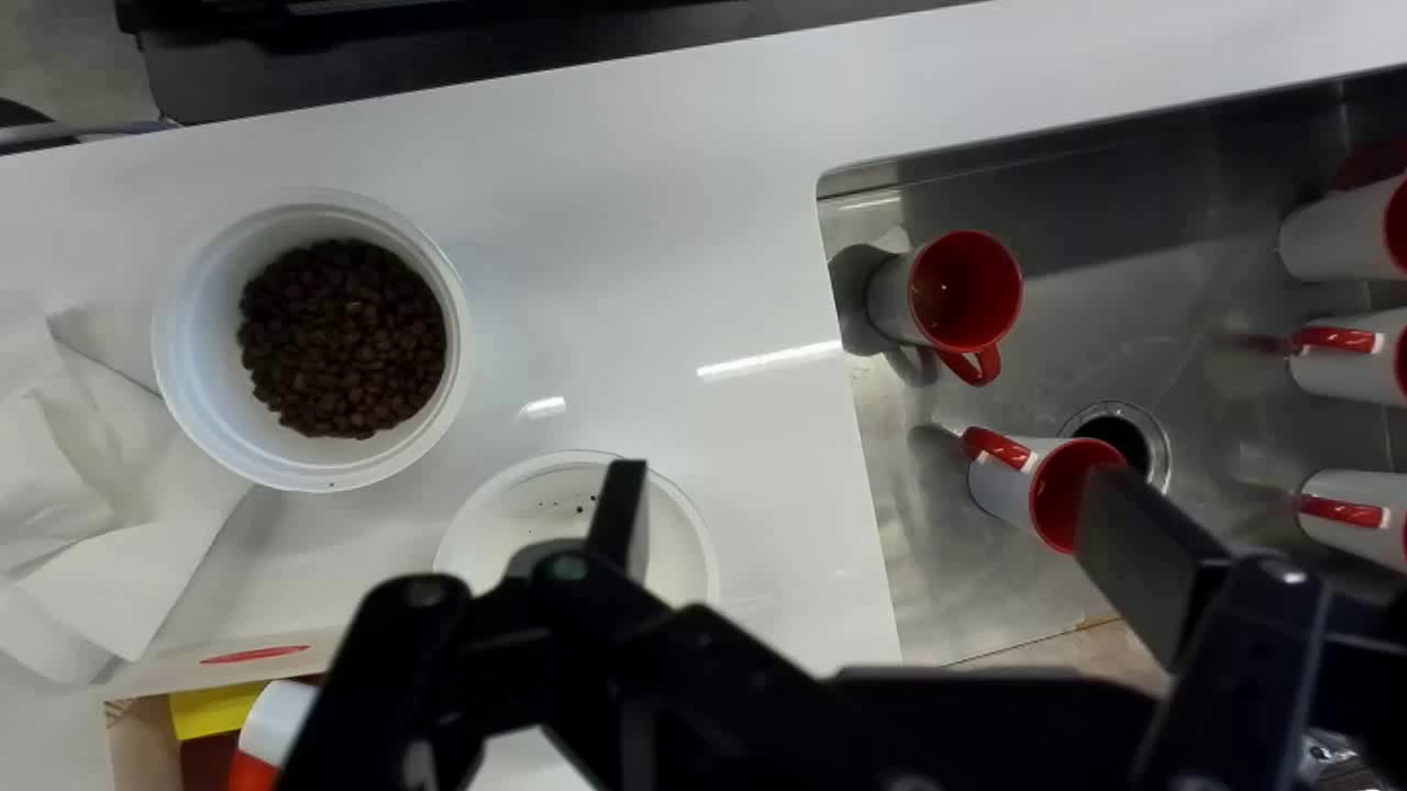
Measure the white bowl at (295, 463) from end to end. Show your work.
Real size ~ 16.9 cm
Opposite edges: (190, 438), (441, 252)
Size in pixels = sqrt((441 - 190)**2 + (438 - 252)**2) = 312 px
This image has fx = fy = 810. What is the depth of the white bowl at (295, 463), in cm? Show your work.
Distance = focal length * real size / size in pixels = 810 * 16.9 / 312 = 43.9 cm
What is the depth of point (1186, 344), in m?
0.68
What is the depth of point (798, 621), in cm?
51.4
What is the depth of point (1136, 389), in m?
0.68
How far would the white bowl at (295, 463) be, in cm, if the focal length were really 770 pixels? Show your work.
Distance = focal length * real size / size in pixels = 770 * 16.9 / 312 = 41.7 cm
